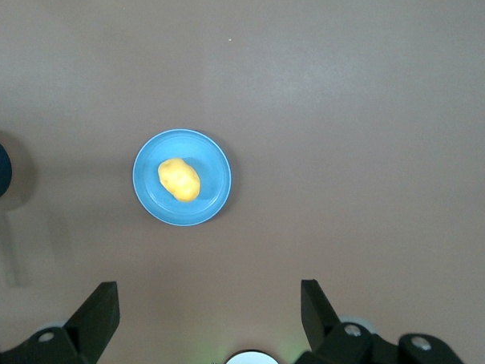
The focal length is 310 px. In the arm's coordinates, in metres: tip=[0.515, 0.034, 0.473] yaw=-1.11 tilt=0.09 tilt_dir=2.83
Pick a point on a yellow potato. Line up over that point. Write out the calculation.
Yellow potato: pixel (179, 179)
Where the gripper would land: (237, 160)
Error right in the picture ≈ -0.105 m
Error up in the picture ≈ -0.026 m
Picture right, in the arm's axes = (cos(yaw), sin(yaw)) = (cos(-1.11), sin(-1.11)) = (0.445, -0.896)
Picture up, in the arm's axes = (-sin(yaw), cos(yaw)) = (0.896, 0.445)
Move = error right × picture right + error up × picture up = -0.105 × (0.445, -0.896) + (-0.026) × (0.896, 0.445) = (-0.070, 0.083) m
Goal = tip + move = (0.515, 0.034) + (-0.070, 0.083) = (0.445, 0.117) m
Length of the move = √((-0.070)² + 0.083²) = 0.109 m
Lined up before moving (within 0.02 m)? 0.109 ≥ 0.02, so no
